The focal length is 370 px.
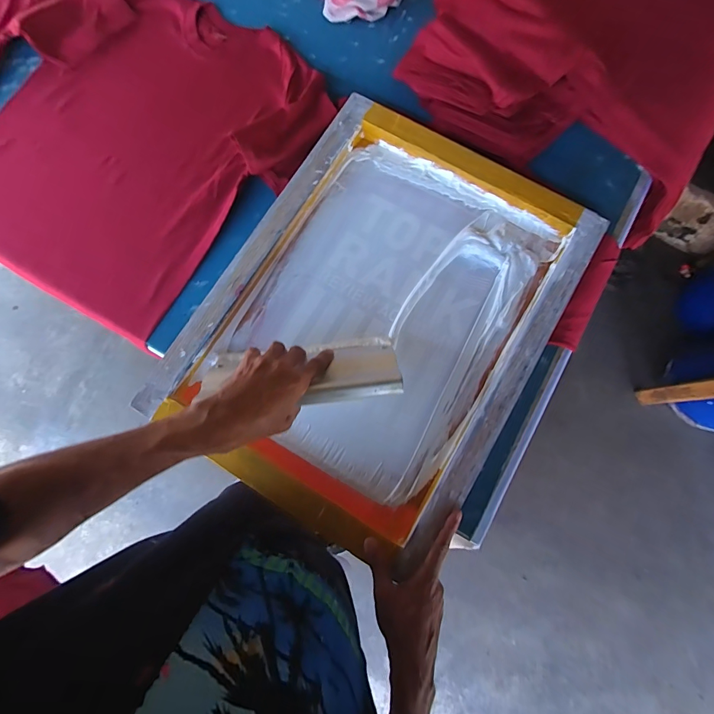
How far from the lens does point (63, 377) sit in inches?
57.83

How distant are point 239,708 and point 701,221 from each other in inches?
76.87

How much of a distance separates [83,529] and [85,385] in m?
0.543

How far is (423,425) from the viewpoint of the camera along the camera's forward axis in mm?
539

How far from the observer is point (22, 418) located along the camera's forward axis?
4.743 ft

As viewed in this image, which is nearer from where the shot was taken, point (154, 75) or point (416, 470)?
point (416, 470)

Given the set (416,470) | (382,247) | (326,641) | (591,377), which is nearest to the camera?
(326,641)

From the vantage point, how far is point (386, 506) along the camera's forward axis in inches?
20.41

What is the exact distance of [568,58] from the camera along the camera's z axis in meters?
0.551

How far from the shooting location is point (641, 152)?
0.602m

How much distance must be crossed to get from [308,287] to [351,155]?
246 mm

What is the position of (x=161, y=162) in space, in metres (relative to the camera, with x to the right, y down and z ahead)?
(-0.330, -0.328, 0.627)

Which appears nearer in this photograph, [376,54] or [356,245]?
[356,245]

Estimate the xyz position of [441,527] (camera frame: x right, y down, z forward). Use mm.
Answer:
(109, 221, 482)

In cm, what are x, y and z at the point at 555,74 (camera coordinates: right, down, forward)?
(30.0, -42.6, 56.1)

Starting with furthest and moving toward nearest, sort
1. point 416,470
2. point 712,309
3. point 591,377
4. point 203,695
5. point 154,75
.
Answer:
point 591,377 > point 712,309 > point 154,75 > point 416,470 > point 203,695

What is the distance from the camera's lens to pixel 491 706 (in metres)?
1.311

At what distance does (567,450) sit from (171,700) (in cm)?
180.8

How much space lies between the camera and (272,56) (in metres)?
0.668

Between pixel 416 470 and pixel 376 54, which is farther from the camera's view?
pixel 376 54

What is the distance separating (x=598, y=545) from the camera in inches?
58.74

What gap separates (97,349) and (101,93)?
1.117m

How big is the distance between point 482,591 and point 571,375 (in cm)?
100.7
